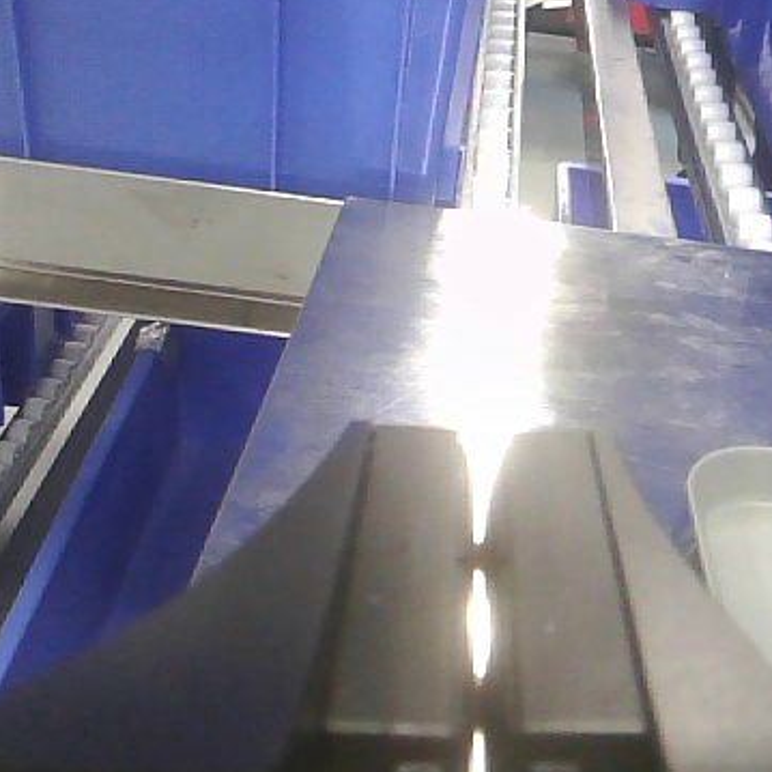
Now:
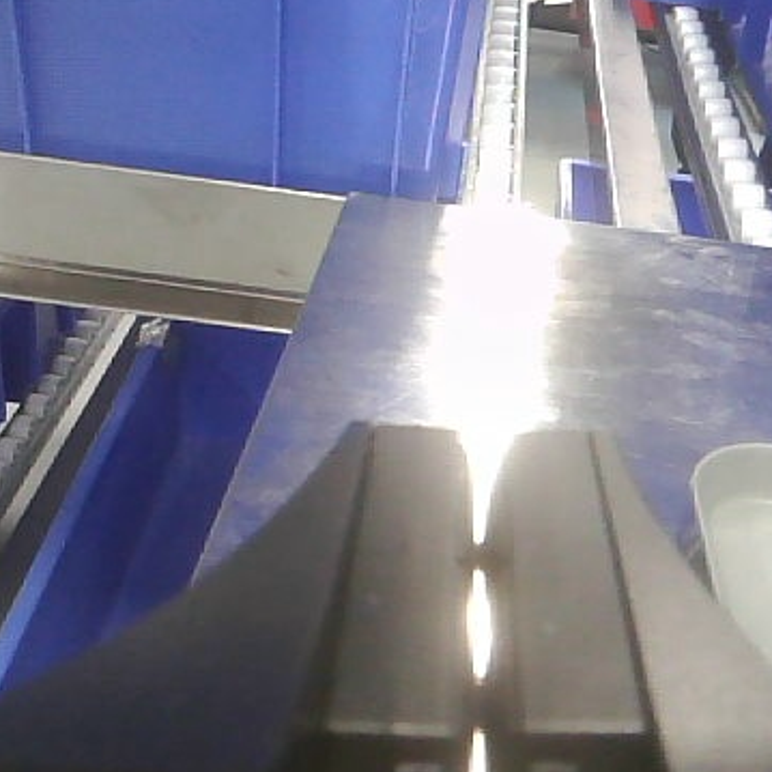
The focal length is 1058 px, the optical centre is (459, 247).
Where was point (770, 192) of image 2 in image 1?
[767, 195]
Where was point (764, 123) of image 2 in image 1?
[760, 127]
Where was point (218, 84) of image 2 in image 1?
[216, 89]
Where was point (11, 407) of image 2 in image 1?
[10, 410]
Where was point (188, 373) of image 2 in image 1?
[186, 376]
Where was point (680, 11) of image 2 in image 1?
[677, 16]
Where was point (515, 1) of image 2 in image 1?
[512, 5]
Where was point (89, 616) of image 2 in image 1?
[87, 619]
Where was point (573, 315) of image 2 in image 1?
[570, 318]
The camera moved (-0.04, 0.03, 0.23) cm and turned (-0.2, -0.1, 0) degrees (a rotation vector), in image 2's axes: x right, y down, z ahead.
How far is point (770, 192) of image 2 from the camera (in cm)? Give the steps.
Same point in image 1: (767, 195)
Lens distortion: small
Corrected for the turn = (767, 195) rotated by (0.2, 0.1, 0) degrees = (769, 191)
Shift in x = 769 - 770 = -1 px, too small to triangulate
Depth by eye: about 64.4 cm
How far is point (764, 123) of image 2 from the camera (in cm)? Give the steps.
Same point in image 1: (760, 127)
Lens distortion: small
Corrected for the turn = (760, 127) rotated by (0.2, 0.1, 0) degrees = (762, 123)
Shift in x = 762 - 764 = -2 px, too small to triangulate
Depth by eye: about 73.9 cm
